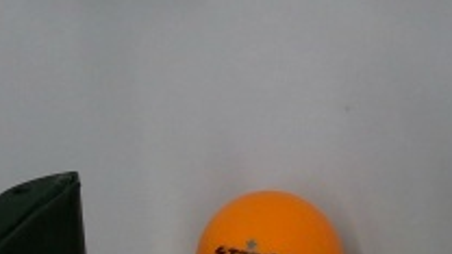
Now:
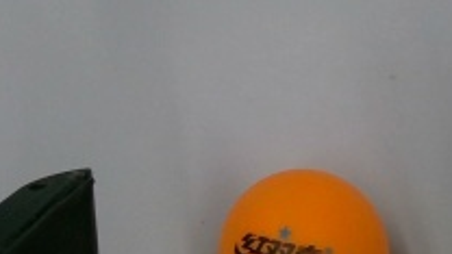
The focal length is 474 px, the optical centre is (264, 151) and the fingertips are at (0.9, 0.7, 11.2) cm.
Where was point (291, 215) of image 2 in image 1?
[257, 230]
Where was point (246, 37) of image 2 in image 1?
[216, 74]
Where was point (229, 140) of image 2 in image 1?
[202, 166]
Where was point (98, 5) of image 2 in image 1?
[80, 43]
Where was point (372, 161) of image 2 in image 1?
[330, 183]
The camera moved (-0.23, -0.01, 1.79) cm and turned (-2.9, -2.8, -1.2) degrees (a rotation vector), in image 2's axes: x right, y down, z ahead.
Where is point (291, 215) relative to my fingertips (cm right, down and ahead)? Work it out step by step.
Same point in image 1: (257, 230)
Lens distortion: small, but there's too little parallax to triangulate reliably
Depth ~ 10.0 cm
Right of the camera = (x - centre x) * depth / focal length = (291 - 264) * 10.0 / 474 = 0.6 cm
Down from the camera = (y - centre y) * depth / focal length = (215 - 151) * 10.0 / 474 = 1.4 cm
From the fingertips = (right, down, depth) - fingertips = (0.6, 1.4, 10.0) - (0.9, 0.7, 11.2) = (-0.3, 0.7, -1.2) cm
If I closed now, would that point be between the fingertips? yes
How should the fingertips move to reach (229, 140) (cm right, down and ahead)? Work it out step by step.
Same point in image 1: (202, 166)
Lens distortion: small
Corrected for the turn = (202, 166) rotated by (2.9, 2.8, 1.2) degrees = (225, 141)
Parallax in x = 225 - 229 = -4 px, too small to triangulate
Depth ~ 14.8 cm
Right of the camera = (x - centre x) * depth / focal length = (229 - 264) * 14.8 / 474 = -1.1 cm
Down from the camera = (y - centre y) * depth / focal length = (140 - 151) * 14.8 / 474 = -0.3 cm
From the fingertips = (right, down, depth) - fingertips = (-1.1, -0.3, 14.8) - (0.9, 0.7, 11.2) = (-2.0, -1.0, 3.6) cm
If I closed now, would that point be between the fingertips? no
